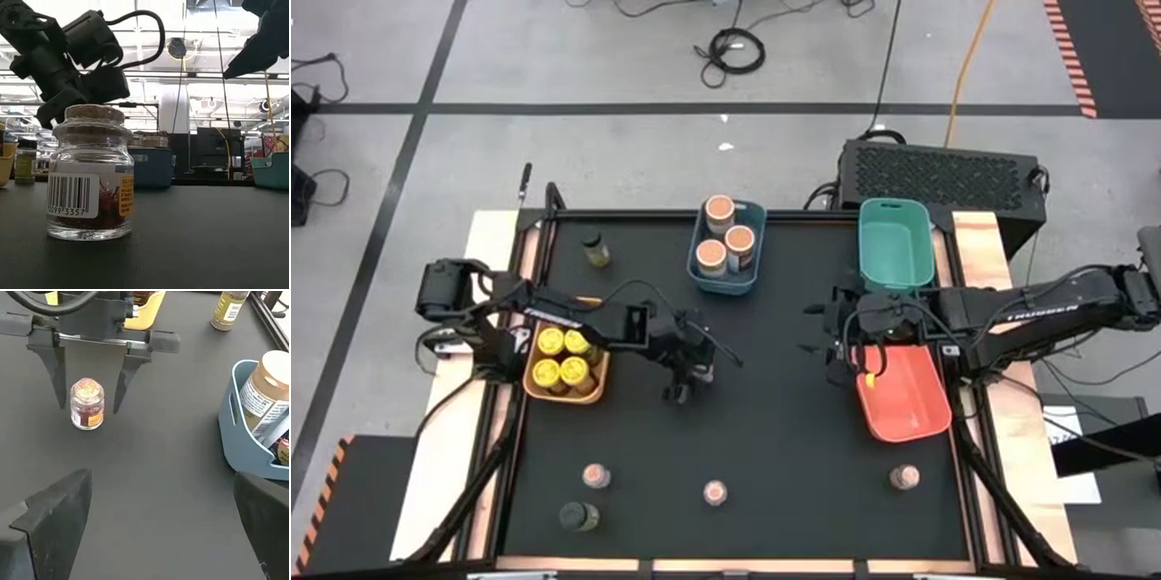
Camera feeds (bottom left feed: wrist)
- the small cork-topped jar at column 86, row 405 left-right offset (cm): left by 7.4
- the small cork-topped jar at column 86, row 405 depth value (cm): 30.3
